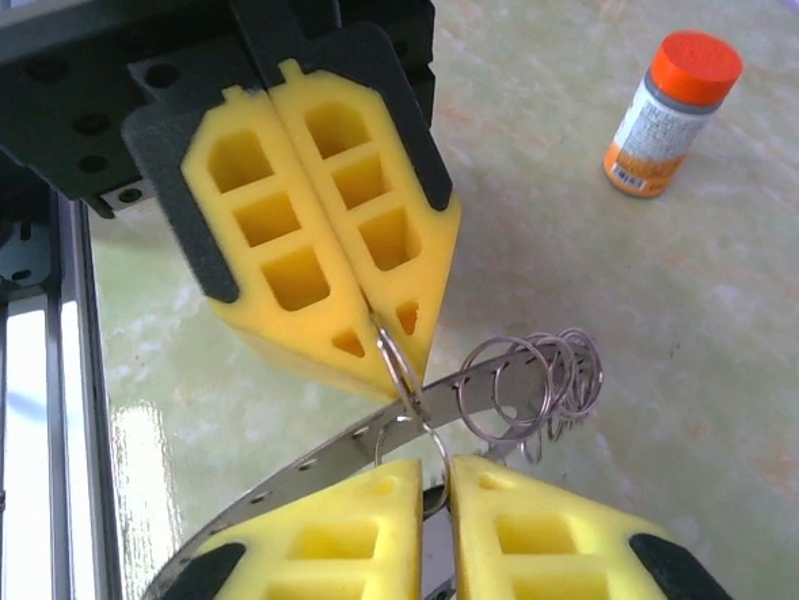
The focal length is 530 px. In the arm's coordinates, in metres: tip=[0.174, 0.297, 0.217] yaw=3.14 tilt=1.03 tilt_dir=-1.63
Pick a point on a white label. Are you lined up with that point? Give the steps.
White label: pixel (654, 132)
Where the gripper would land if it went straight down: (403, 577)
Offset right in the image ≈ 0.164 m
Offset up in the image ≈ 0.253 m
Image right, in the arm's axes = (cos(yaw), sin(yaw)) = (cos(3.14), sin(3.14)) = (-1.000, 0.002)
Image up, in the arm's axes = (-sin(yaw), cos(yaw)) = (-0.002, -1.000)
Move = offset right * image right + offset up * image up = 0.164 * (-1.000, 0.002) + 0.253 * (-0.002, -1.000) = (-0.165, -0.253) m
Target = tip + move = (0.174, 0.297) + (-0.165, -0.253) = (0.009, 0.044) m
Length of the move = sqrt((-0.165)^2 + (-0.253)^2) = 0.302 m
Lined up (within 0.02 m)? 0.302 >= 0.02, so no
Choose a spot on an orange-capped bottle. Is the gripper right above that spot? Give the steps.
Orange-capped bottle: pixel (696, 67)
Where the gripper would land if it went straight down: (403, 577)
Offset right in the image ≈ 0.172 m
Offset up in the image ≈ 0.259 m
Image right, in the arm's axes = (cos(yaw), sin(yaw)) = (cos(3.14), sin(3.14)) = (-1.000, 0.002)
Image up, in the arm's axes = (-sin(yaw), cos(yaw)) = (-0.002, -1.000)
Move = offset right * image right + offset up * image up = 0.172 * (-1.000, 0.002) + 0.259 * (-0.002, -1.000) = (-0.173, -0.259) m
Target = tip + move = (0.174, 0.297) + (-0.173, -0.259) = (0.001, 0.038) m
Length of the move = sqrt((-0.173)^2 + (-0.259)^2) = 0.311 m
Lined up (within 0.02 m)? 0.311 >= 0.02, so no
